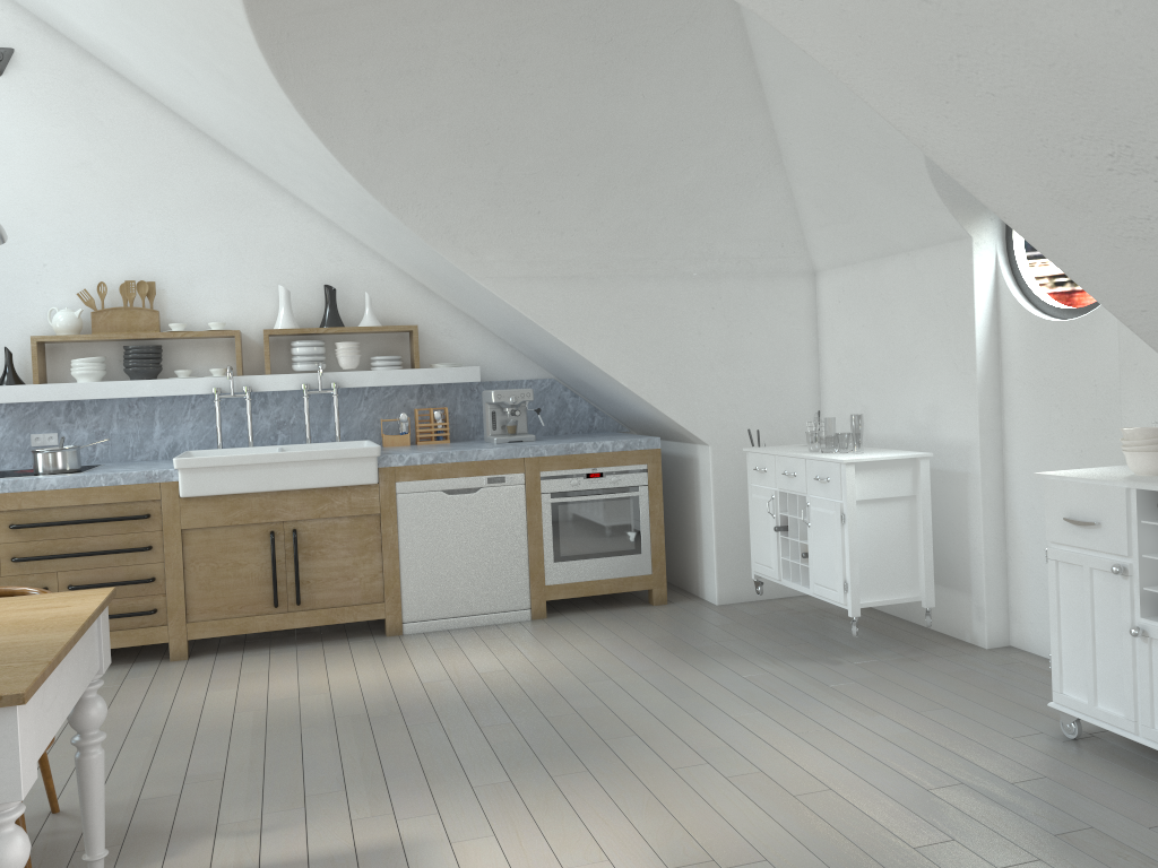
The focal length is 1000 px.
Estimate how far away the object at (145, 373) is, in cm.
572.4
